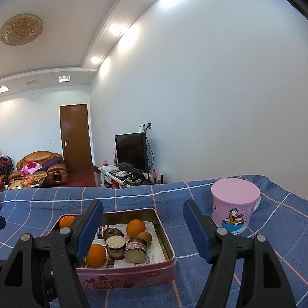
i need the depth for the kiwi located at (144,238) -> Approximately 8.4 inches.
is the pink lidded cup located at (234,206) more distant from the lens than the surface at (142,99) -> nope
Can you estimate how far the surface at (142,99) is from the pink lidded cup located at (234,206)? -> Straight line: 69.1 inches.
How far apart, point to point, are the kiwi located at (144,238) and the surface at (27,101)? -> Roughly 190.1 inches in a straight line.
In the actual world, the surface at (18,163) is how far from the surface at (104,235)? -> Best guess: 164.2 inches.
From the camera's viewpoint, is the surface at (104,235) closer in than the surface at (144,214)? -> yep
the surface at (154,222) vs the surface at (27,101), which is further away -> Probably the surface at (27,101).
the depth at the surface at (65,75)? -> Its depth is about 117.3 inches.
